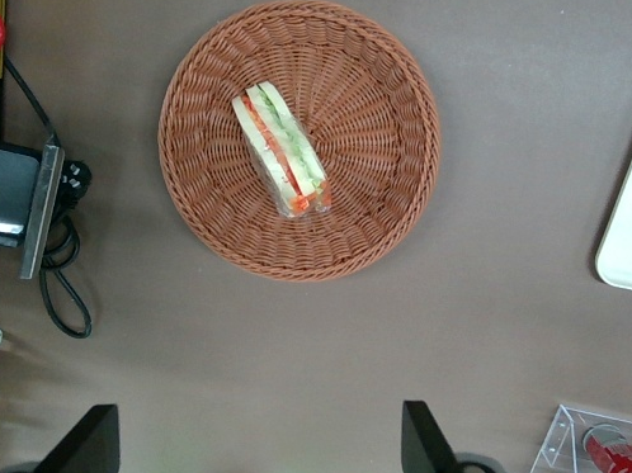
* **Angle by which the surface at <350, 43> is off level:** 64°
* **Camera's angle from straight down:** 17°
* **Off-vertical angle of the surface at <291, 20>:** 36°
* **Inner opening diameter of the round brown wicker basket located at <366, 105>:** 0.276 m
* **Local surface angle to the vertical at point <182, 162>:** 34°
